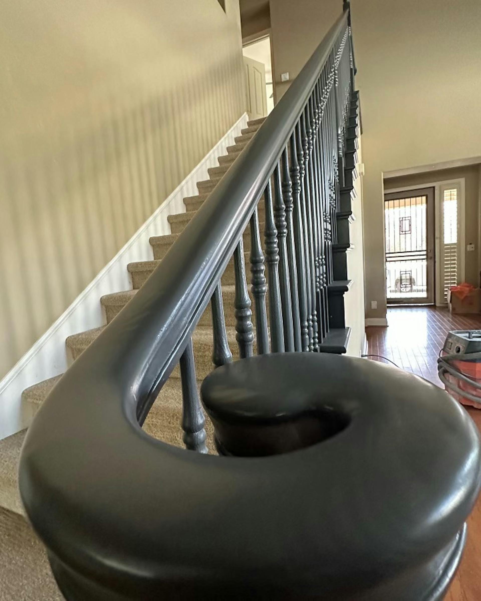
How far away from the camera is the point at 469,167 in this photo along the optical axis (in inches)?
247

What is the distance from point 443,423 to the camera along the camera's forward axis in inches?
11.1

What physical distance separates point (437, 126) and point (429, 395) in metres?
6.09

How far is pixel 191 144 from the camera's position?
3340 mm

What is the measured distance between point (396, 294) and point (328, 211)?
6.45m

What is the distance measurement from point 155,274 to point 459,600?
5.00ft

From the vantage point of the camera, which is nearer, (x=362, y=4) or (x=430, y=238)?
(x=362, y=4)

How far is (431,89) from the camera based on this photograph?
5027mm

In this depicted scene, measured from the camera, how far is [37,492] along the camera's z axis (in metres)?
0.27

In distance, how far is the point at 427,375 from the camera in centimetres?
330

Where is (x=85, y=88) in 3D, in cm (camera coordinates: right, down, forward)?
(-94, -128, 216)

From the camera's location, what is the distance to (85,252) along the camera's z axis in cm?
213

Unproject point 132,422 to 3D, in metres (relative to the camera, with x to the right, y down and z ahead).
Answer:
(-0.11, 0.12, 0.36)

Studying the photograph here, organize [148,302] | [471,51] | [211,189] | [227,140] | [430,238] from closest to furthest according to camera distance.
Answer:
[148,302], [211,189], [227,140], [471,51], [430,238]

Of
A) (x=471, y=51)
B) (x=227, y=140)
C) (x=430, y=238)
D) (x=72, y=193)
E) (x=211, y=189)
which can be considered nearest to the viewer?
(x=72, y=193)

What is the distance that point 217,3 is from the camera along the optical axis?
394 cm

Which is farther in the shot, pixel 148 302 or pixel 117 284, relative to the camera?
pixel 117 284

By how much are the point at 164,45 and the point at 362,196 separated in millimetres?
3446

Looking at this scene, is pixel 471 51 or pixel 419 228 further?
pixel 419 228

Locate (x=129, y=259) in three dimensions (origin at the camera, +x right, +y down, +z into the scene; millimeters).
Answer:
(-759, -278, 2455)

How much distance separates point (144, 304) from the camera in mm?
536

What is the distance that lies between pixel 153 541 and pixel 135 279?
7.60 feet

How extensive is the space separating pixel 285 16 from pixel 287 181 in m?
5.89
